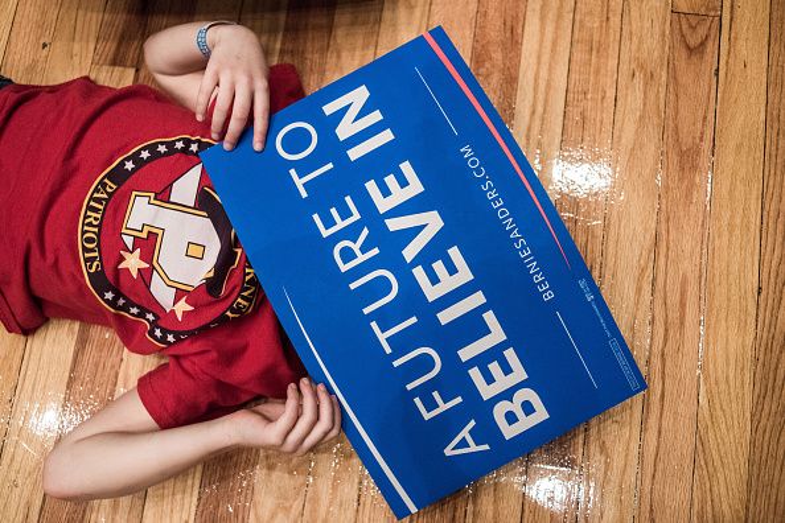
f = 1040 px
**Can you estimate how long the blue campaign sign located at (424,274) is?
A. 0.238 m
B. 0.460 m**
B

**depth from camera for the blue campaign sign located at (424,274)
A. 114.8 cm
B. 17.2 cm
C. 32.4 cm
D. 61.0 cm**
A

